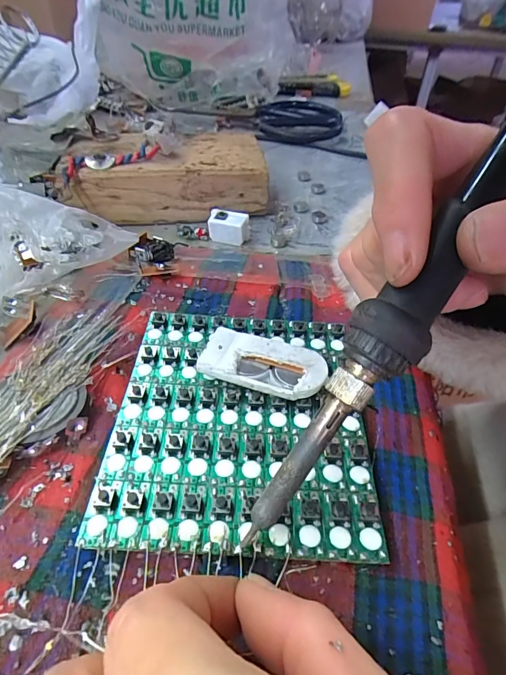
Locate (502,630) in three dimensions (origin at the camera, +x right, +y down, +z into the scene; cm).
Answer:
(11.9, 13.9, 20.1)

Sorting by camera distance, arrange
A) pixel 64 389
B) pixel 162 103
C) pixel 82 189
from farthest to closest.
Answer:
pixel 162 103, pixel 82 189, pixel 64 389

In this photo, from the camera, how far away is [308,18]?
810 millimetres

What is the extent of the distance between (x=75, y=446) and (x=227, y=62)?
490 millimetres

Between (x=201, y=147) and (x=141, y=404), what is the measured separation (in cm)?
23.2

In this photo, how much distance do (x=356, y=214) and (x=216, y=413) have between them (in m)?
0.127

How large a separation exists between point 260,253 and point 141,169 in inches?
3.85

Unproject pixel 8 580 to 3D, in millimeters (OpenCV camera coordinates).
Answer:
(-76, 76, 132)

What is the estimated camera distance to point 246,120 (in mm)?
473

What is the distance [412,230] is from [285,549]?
100mm

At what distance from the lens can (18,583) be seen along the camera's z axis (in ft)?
0.430

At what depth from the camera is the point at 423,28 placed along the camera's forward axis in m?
1.252

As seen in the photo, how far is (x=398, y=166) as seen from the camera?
116mm

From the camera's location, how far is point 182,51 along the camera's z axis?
455 mm

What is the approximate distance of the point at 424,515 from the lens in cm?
15.1

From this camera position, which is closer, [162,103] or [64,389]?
[64,389]

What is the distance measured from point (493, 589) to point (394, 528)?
0.119 meters

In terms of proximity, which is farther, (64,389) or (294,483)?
(64,389)

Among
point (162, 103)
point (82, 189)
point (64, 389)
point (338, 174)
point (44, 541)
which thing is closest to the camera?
point (44, 541)

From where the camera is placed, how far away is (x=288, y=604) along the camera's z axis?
100mm

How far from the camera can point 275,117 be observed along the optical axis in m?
0.472

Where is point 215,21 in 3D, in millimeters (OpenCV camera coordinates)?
(-38, -320, 427)

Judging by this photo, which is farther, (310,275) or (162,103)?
(162,103)
